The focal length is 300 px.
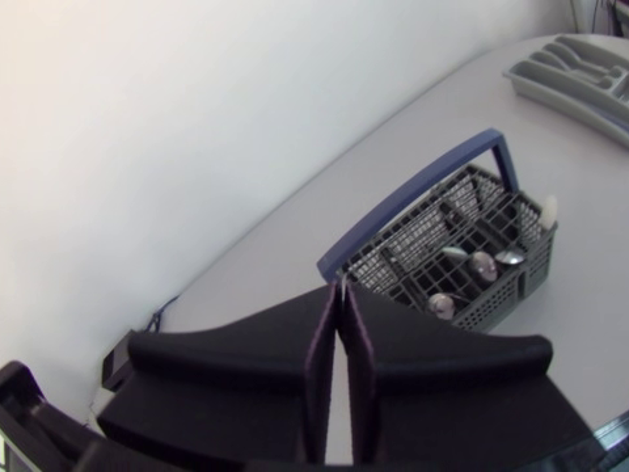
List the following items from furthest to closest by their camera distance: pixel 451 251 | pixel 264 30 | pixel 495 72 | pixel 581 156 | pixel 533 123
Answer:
pixel 495 72 > pixel 264 30 > pixel 533 123 > pixel 581 156 > pixel 451 251

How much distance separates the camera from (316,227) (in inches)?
24.30

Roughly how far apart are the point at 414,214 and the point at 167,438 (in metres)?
0.350

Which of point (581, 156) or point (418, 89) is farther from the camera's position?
point (418, 89)

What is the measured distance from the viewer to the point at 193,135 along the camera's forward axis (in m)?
0.589

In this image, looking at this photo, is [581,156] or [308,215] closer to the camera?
[581,156]

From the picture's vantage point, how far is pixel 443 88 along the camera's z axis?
25.57 inches

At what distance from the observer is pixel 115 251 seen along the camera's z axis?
0.666 meters

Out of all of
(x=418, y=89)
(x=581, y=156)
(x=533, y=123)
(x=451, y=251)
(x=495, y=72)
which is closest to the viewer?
(x=451, y=251)

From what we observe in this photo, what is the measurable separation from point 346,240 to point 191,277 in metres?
0.672

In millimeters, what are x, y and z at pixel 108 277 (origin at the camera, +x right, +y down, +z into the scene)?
(-589, 127, 694)

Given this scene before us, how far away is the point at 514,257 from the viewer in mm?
227

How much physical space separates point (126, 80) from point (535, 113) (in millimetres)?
844

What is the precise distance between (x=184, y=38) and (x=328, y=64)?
32.8cm

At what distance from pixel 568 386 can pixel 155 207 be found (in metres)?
0.831

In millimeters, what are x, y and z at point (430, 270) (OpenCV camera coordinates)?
(117, 37, 284)

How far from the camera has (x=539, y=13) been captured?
0.630m

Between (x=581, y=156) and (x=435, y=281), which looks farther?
(x=581, y=156)

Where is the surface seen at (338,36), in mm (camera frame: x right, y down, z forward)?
(46, -449, 560)

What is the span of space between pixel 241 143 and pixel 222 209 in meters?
0.172

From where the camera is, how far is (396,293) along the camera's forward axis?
0.973ft

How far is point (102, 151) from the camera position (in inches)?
20.72

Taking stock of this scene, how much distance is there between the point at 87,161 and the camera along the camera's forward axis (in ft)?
1.709
